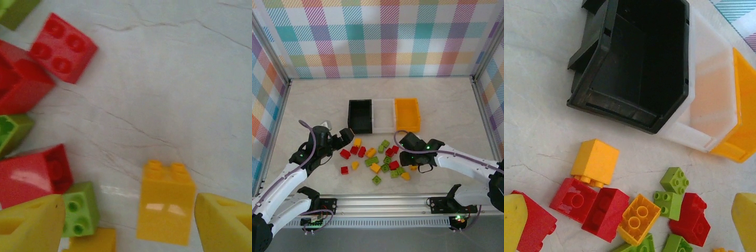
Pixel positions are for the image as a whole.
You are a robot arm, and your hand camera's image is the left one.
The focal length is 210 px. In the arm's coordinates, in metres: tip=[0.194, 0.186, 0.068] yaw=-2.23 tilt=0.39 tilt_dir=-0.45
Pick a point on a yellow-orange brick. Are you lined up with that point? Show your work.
Yellow-orange brick: pixel (165, 202)
Where the gripper would land: (135, 168)
Gap right in the image ≈ 0.019 m
Gap up in the image ≈ -0.011 m
Image right, in the arm's axes = (cos(yaw), sin(yaw)) = (cos(-2.23), sin(-2.23)) = (-0.612, -0.790)
Image up, in the arm's axes = (-sin(yaw), cos(yaw)) = (0.790, -0.612)
Move = gap right · image right + gap up · image up = 0.019 · (-0.612, -0.790) + (-0.011) · (0.790, -0.612) = (-0.020, -0.008) m
Goal = tip + move = (0.194, 0.186) + (-0.020, -0.008) = (0.174, 0.178) m
Distance to move = √((-0.020)² + (-0.008)²) = 0.022 m
Lined up (within 0.02 m)? 0.022 ≥ 0.02, so no
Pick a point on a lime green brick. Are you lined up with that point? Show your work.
Lime green brick: pixel (80, 212)
Where the gripper would land: (135, 168)
Gap right in the image ≈ -0.037 m
Gap up in the image ≈ -0.027 m
Image right, in the arm's axes = (cos(yaw), sin(yaw)) = (cos(-2.23), sin(-2.23)) = (-0.612, -0.790)
Image up, in the arm's axes = (-sin(yaw), cos(yaw)) = (0.790, -0.612)
Move = gap right · image right + gap up · image up = -0.037 · (-0.612, -0.790) + (-0.027) · (0.790, -0.612) = (0.001, 0.046) m
Goal = tip + move = (0.194, 0.186) + (0.001, 0.046) = (0.195, 0.232) m
Distance to move = √(0.001² + 0.046²) = 0.046 m
Lined up (within 0.02 m)? 0.046 ≥ 0.02, so no
